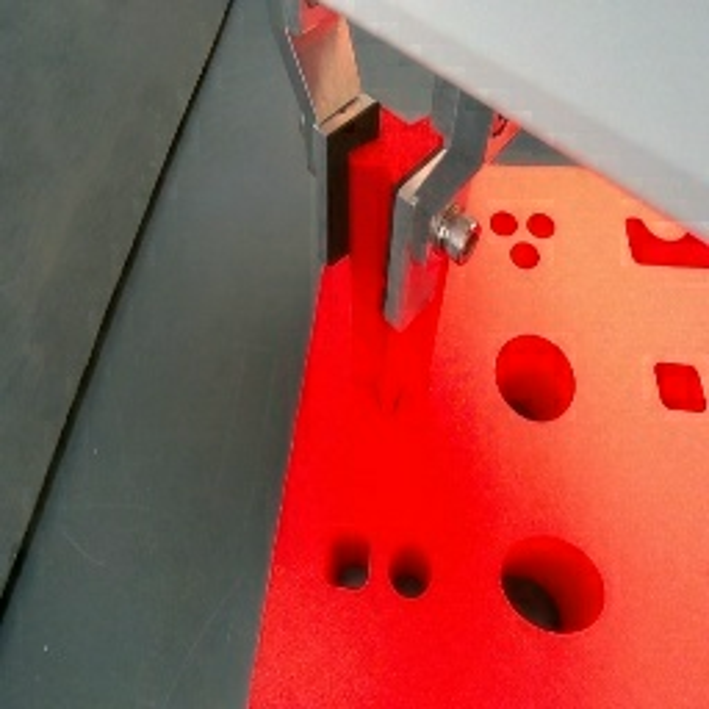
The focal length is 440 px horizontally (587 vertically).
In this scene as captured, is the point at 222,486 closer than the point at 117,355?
Yes

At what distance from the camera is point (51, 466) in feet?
0.853

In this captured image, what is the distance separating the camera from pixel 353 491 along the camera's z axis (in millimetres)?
184

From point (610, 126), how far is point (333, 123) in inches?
3.13

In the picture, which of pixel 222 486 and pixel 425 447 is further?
pixel 222 486

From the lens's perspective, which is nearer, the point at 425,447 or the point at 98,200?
the point at 425,447

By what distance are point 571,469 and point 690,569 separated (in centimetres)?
4.6

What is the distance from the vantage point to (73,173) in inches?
12.12

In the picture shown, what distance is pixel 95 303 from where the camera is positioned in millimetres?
299

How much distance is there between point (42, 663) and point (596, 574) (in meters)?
0.256

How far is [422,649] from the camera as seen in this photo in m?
0.156

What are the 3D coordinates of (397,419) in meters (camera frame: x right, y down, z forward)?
(0.023, 0.021, 0.196)

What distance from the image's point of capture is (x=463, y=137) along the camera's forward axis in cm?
10.3

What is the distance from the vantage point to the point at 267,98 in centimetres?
40.0

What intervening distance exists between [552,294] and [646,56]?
0.554ft

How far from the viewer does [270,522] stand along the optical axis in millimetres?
232

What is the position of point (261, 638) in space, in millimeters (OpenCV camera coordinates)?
(-32, 80, 163)

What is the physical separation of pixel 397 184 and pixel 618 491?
0.132 meters

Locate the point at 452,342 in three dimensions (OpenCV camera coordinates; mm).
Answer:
(52, -6, 210)

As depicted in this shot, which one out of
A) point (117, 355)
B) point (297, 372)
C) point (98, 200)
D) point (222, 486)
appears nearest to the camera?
point (222, 486)

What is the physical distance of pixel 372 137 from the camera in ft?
0.437

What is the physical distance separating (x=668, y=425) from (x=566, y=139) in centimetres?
16.1

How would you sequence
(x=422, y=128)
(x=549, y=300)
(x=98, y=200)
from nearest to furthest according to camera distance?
(x=422, y=128)
(x=549, y=300)
(x=98, y=200)
